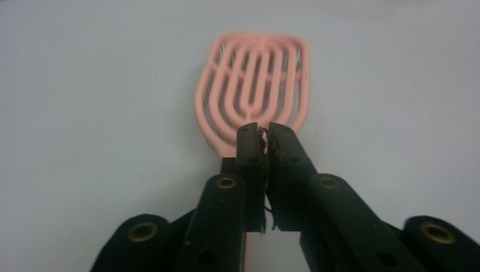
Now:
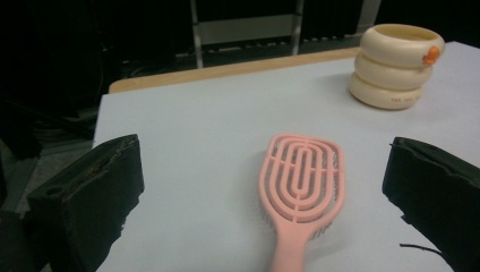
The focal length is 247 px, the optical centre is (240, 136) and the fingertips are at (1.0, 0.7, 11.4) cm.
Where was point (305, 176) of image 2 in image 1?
[258, 86]
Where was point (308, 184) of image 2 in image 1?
[262, 96]
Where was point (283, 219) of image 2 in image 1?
[227, 144]
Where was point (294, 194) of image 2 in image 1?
[243, 111]
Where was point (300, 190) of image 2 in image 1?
[251, 106]
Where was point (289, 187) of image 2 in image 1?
[236, 103]
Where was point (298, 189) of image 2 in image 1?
[248, 105]
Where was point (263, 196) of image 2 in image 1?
[200, 119]
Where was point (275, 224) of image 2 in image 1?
[217, 151]
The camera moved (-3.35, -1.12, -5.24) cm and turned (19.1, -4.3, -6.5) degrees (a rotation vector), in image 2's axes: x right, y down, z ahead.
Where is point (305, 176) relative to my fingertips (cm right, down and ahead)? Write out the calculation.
Match in image 1: (258, 86)
Lens distortion: small
Corrected for the turn = (258, 86) rotated by (-19.1, 4.3, 6.5) degrees = (277, 172)
Disparity in x = 277 - 305 = -28 px
Pixels from centre = 277 - 240 = 37 px
Depth = (focal length * move right - pixels from centre * move ahead) / disparity = (247 * (-3.35) - 37 * (-5.24)) / (-28) = (-827.45 - (-193.88)) / (-28) = -633.57 / (-28) = 22.6 cm
Right of the camera = (x - centre x) * depth / focal length = (305 - 240) * 22.6 / 247 = 5.9 cm
Down from the camera = (y - centre y) * depth / focal length = (176 - 136) * 22.6 / 247 = 3.7 cm
From the fingertips = (right, down, depth) - fingertips = (5.9, 3.7, 22.6) - (1.0, 0.7, 11.4) = (4.9, 3.0, 11.2) cm
Between the fingers? no
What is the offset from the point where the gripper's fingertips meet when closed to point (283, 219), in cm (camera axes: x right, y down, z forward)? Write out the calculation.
Match in image 1: (227, 144)
Lens distortion: small
Corrected for the turn = (227, 144) rotated by (-19.1, 4.3, 6.5) degrees = (240, 230)
Disparity in x = 240 - 283 = -43 px
Pixels from centre = 240 - 240 = 0 px
Depth = (focal length * move right - pixels from centre * move ahead) / disparity = (247 * (-3.35) - 0 * (-5.24)) / (-43) = (-827.45 - 0) / (-43) = -827.45 / (-43) = 19.2 cm
Right of the camera = (x - centre x) * depth / focal length = (283 - 240) * 19.2 / 247 = 3.3 cm
Down from the camera = (y - centre y) * depth / focal length = (219 - 136) * 19.2 / 247 = 6.5 cm
From the fingertips = (right, down, depth) - fingertips = (3.3, 6.5, 19.2) - (1.0, 0.7, 11.4) = (2.3, 5.8, 7.8) cm
Between the fingers? no
